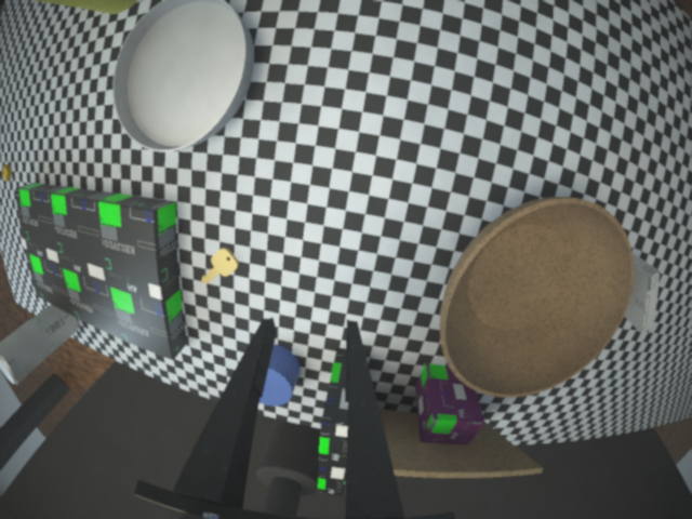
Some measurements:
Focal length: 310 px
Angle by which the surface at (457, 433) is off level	0 deg
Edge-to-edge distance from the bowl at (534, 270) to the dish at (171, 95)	17.4 centimetres
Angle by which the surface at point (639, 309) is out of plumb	1 deg
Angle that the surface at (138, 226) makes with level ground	0 deg
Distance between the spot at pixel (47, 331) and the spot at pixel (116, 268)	18.8 centimetres
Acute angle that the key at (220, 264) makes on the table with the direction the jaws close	37 deg
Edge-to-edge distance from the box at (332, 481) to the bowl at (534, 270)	6.8 centimetres
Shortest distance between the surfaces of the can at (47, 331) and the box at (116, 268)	1.1 centimetres
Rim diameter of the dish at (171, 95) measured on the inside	12.2 centimetres
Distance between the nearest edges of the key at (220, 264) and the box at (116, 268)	2.6 centimetres
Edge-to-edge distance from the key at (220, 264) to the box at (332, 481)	10.8 centimetres
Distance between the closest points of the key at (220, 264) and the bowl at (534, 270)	15.8 centimetres
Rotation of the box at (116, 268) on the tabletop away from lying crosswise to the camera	9 deg
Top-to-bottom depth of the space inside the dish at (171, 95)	1.5 centimetres
